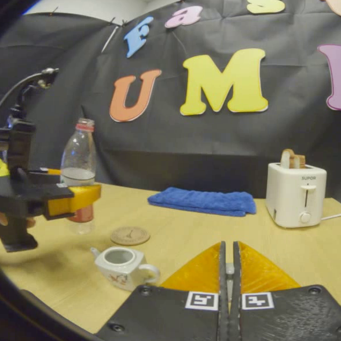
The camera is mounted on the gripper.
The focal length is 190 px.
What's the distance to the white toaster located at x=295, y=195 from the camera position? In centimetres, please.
The camera is separated from the white toaster located at x=295, y=195 by 33.8 centimetres.
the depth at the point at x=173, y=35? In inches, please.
From the lens, the point at x=173, y=35 is about 29.7 inches away.
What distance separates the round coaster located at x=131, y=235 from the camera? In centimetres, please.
The camera is separated from the round coaster located at x=131, y=235 by 39.9 centimetres.
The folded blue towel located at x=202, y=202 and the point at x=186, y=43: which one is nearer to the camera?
From the camera's viewpoint, the closer of the folded blue towel located at x=202, y=202 and the point at x=186, y=43 is the folded blue towel located at x=202, y=202.
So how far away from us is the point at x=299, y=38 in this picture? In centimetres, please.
The point at x=299, y=38 appears at a camera distance of 40.8 centimetres.
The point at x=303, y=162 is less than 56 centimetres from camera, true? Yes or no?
yes
